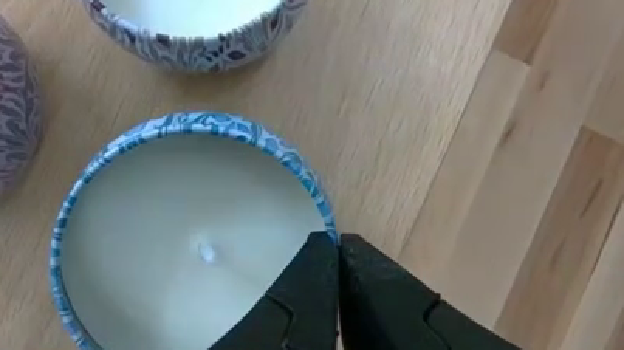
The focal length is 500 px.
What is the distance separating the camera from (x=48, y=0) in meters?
0.141

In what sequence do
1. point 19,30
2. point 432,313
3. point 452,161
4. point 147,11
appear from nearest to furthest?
1. point 432,313
2. point 147,11
3. point 19,30
4. point 452,161

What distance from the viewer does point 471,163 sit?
0.308 meters

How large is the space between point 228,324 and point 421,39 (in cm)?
10.0

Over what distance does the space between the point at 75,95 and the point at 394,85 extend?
0.094 m

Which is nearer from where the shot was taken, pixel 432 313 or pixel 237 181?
pixel 432 313

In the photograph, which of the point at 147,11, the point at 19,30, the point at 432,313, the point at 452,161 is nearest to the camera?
the point at 432,313

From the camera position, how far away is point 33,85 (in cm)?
12.3

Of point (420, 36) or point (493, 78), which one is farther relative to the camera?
point (493, 78)

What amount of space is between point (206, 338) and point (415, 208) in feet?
0.239

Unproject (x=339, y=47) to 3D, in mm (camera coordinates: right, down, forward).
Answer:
(8, -38, 151)

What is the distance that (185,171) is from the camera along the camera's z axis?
0.114 m

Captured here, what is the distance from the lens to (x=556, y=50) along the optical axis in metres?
0.315

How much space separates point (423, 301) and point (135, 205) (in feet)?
0.231

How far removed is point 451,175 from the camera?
1.007 feet

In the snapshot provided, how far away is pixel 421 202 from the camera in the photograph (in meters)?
0.154

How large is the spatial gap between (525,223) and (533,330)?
2.59 inches

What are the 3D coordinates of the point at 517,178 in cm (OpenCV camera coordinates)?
(12.5, 0.2, 31.1)

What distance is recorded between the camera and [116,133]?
14.3cm

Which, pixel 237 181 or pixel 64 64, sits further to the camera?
pixel 64 64

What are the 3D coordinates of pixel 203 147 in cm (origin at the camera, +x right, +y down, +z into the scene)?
(-2.5, -0.6, 11.3)

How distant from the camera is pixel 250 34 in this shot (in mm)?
117

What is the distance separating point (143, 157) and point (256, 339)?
0.064 m
